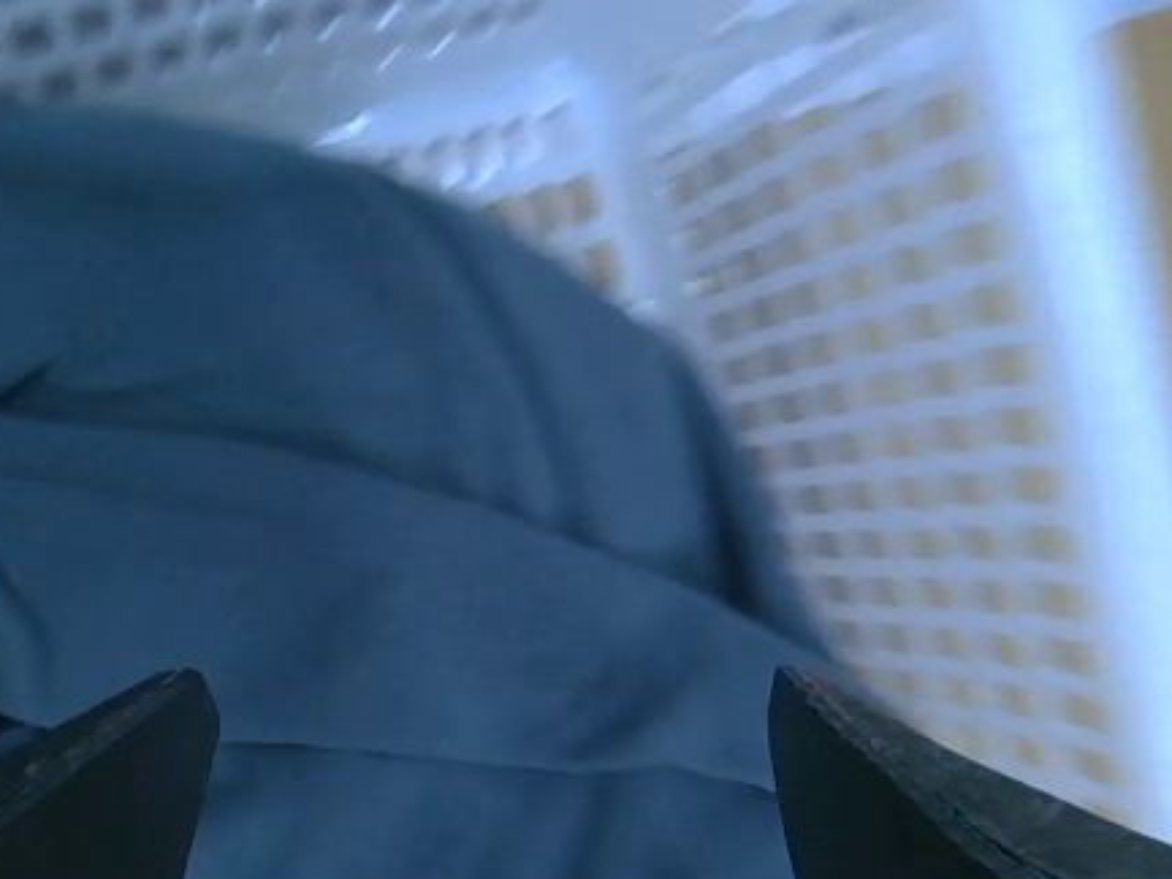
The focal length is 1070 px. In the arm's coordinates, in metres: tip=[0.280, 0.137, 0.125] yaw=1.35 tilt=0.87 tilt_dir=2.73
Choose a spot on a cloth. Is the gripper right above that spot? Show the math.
Cloth: pixel (50, 408)
Spot straight below the gripper: (414, 638)
Error right in the picture ~ -0.076 m
Error up in the picture ~ 0.050 m
Picture right, in the arm's axes = (cos(yaw), sin(yaw)) = (cos(1.35), sin(1.35)) = (0.219, 0.976)
Picture up, in the arm's axes = (-sin(yaw), cos(yaw)) = (-0.976, 0.219)
Move = error right * picture right + error up * picture up = -0.076 * (0.219, 0.976) + 0.050 * (-0.976, 0.219) = (-0.065, -0.063) m
Goal = tip + move = (0.280, 0.137) + (-0.065, -0.063) = (0.215, 0.074) m
Length of the move = sqrt((-0.065)**2 + (-0.063)**2) = 0.091 m
Lined up (within 0.02 m)? 0.091 >= 0.02, so no
